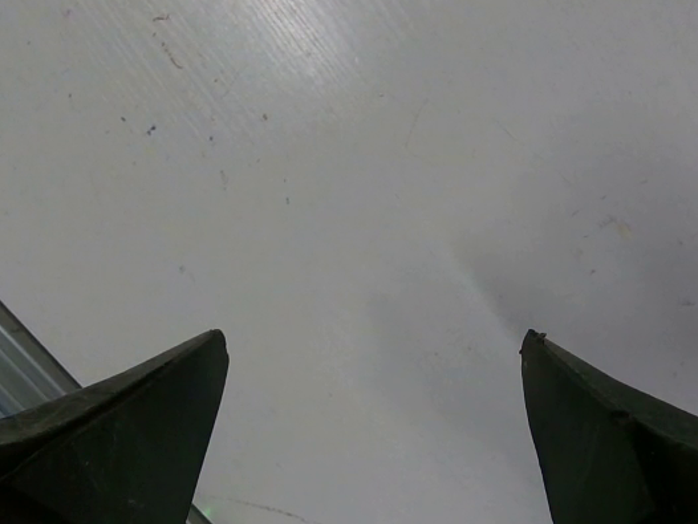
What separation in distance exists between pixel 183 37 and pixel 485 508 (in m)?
0.295

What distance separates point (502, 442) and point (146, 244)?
0.734 feet

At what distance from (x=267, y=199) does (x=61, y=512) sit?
197 mm

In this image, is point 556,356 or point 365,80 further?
point 365,80

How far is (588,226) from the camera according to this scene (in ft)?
0.714

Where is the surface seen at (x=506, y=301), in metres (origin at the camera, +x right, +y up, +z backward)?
(0.075, -0.019, -0.243)

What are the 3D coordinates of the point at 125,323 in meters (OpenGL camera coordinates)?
(-0.136, -0.038, -0.328)

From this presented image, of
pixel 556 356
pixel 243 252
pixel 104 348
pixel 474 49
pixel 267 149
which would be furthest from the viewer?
pixel 104 348

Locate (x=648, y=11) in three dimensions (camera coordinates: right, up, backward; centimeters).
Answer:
(10.9, 9.2, -18.3)

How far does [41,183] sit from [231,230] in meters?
0.118

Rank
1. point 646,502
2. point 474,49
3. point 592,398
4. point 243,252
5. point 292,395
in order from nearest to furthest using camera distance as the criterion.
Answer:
1. point 646,502
2. point 592,398
3. point 474,49
4. point 243,252
5. point 292,395

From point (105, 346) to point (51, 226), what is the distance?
0.081 metres

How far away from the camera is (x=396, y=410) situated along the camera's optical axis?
0.946 feet

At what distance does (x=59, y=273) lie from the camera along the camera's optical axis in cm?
33.0

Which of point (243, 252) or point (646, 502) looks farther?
point (243, 252)

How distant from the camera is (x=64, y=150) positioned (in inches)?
11.50

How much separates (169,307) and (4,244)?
11.5cm

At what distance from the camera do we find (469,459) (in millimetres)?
285

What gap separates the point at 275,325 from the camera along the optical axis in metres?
0.292

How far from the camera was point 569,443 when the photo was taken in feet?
0.339

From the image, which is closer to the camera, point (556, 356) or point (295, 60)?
point (556, 356)

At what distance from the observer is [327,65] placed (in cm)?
22.9

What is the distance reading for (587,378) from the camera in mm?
101
